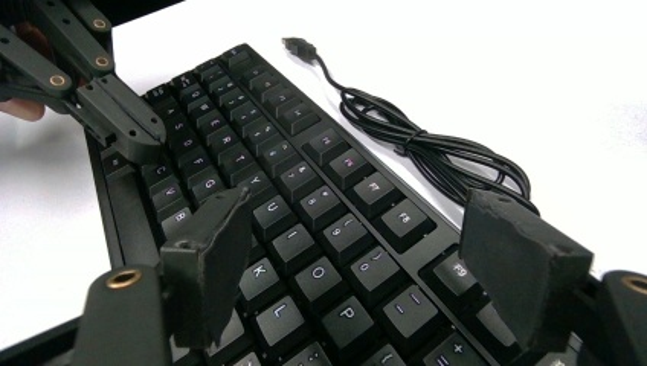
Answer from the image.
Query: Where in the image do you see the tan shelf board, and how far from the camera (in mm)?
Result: not in this picture
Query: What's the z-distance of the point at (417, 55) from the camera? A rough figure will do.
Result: 237 mm
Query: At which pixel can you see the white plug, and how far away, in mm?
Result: not visible
